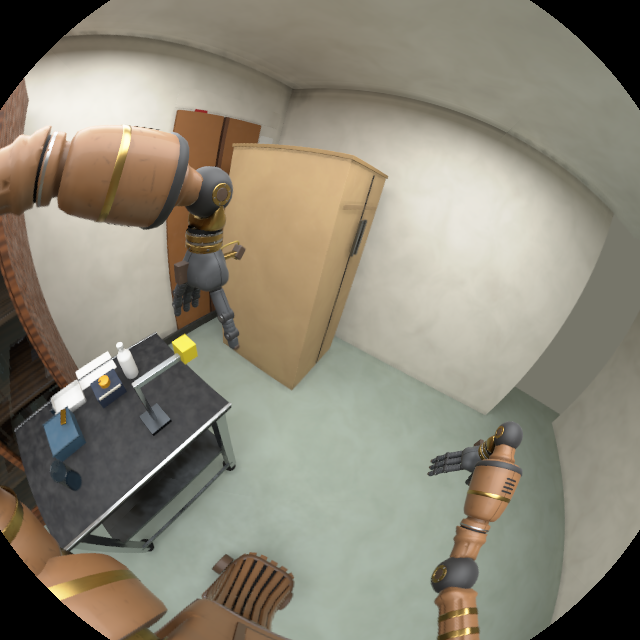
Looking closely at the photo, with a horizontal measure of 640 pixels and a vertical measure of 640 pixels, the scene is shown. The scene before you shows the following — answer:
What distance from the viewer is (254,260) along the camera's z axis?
5.013 feet

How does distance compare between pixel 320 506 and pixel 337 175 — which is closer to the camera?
pixel 337 175

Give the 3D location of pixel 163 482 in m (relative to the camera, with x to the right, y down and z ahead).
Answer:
(-0.810, 0.841, 0.786)

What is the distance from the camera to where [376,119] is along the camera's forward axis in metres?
1.458

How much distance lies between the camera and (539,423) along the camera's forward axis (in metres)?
2.082

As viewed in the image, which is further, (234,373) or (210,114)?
(234,373)

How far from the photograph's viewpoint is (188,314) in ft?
6.929

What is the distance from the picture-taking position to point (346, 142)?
1.690m

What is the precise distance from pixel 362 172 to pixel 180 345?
124.8cm

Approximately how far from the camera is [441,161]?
1.402 metres

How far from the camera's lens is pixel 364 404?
201.1 cm

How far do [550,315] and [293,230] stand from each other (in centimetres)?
235.5

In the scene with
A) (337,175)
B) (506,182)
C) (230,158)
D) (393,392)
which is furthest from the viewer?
(393,392)

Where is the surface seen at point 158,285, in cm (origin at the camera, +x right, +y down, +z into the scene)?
(-141.6, -30.2, 166.4)

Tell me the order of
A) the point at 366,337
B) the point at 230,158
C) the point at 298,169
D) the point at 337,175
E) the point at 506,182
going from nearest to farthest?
the point at 337,175, the point at 298,169, the point at 506,182, the point at 230,158, the point at 366,337

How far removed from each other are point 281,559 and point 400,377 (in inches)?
82.24

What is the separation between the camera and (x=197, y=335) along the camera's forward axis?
2193mm

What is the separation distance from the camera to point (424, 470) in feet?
4.990

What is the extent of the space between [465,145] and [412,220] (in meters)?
0.864

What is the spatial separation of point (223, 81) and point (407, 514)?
12.003 feet

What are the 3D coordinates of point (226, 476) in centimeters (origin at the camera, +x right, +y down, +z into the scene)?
(-63.2, 105.7, 121.9)

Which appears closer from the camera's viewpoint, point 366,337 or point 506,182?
point 506,182

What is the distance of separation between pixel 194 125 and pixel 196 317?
186.7cm
